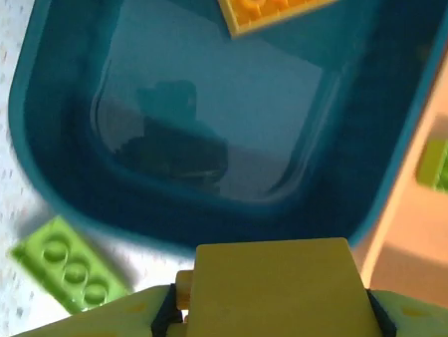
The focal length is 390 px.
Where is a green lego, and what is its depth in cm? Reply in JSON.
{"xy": [54, 254], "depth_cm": 20.7}
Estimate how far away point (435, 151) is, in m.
0.251
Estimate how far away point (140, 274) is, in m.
0.229
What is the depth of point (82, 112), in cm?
20.0
